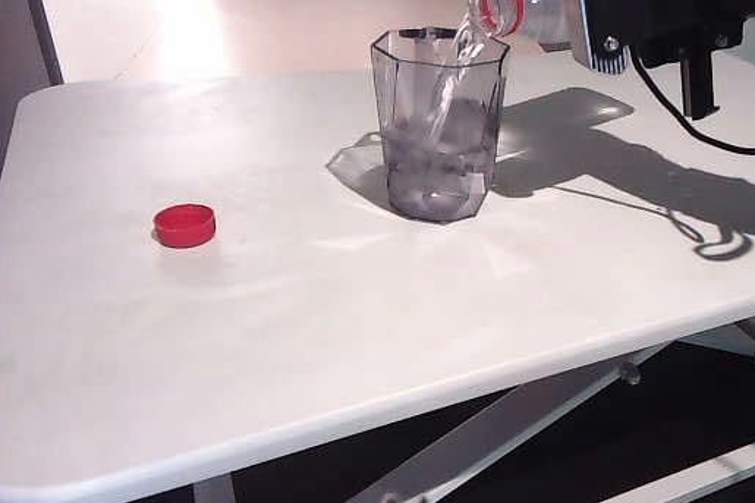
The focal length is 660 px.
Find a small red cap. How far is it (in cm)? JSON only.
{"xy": [183, 222], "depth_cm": 39.2}
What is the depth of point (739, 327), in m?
0.722
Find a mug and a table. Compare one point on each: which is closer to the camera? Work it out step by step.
Mug: pixel (437, 125), depth ≈ 39.3 cm
Table: pixel (280, 332), depth ≈ 33.0 cm
Depths: 33.0 < 39.3
Closer: table
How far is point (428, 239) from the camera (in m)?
0.414
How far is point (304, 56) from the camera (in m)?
3.586
